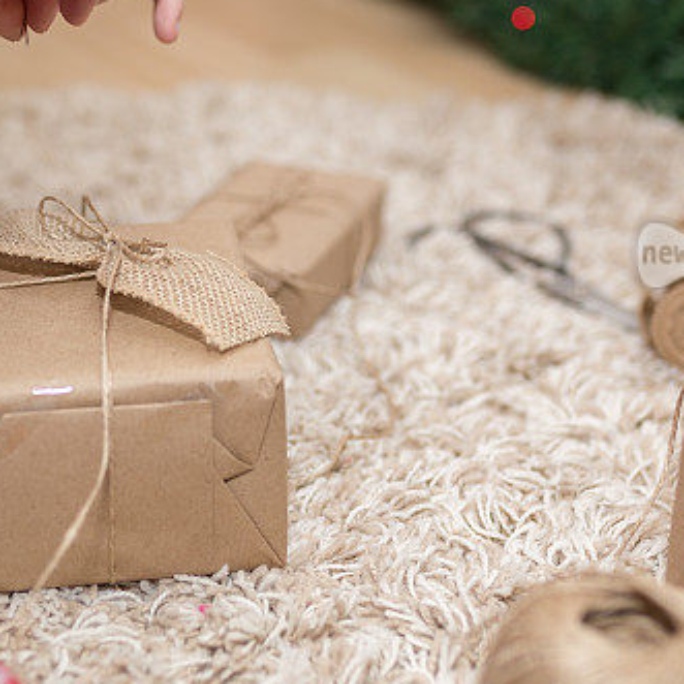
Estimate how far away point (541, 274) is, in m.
1.187
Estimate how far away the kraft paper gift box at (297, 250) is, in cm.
106.2
